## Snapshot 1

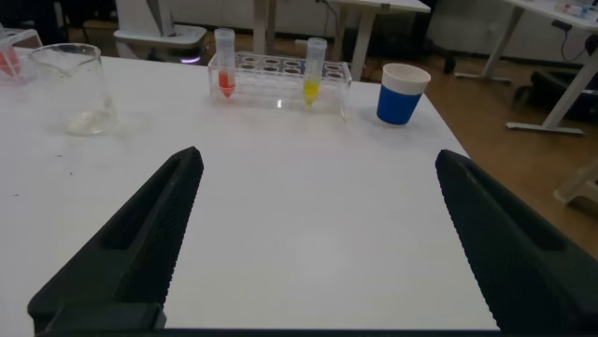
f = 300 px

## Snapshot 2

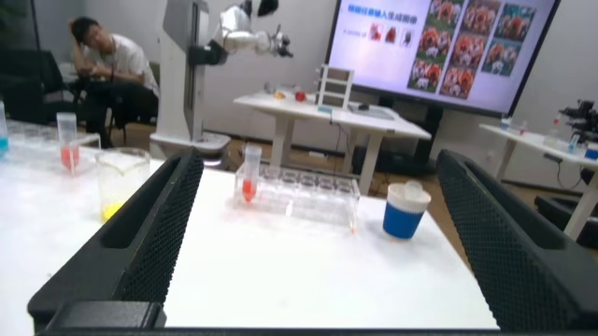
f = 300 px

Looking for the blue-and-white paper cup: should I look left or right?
Right.

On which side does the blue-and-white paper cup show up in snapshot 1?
Right.

